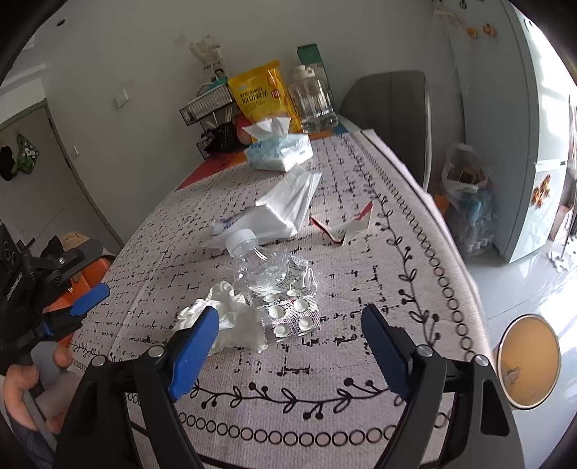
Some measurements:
straight-line distance the point at (239, 352) to the tissue box @ (278, 148) ... 14.8 inches.
line length the empty pill blister pack @ (292, 318) to the grey chair @ (390, 112) ... 35.8 inches.
estimated 3D distance, the white plastic bag @ (281, 213) to the red-and-white torn wrapper @ (346, 226) ... 3.0 inches.
distance from camera to the tissue box @ (278, 148) ... 16.2 inches.
the white plastic bag @ (281, 213) depth (from camera) ... 9.1 inches.
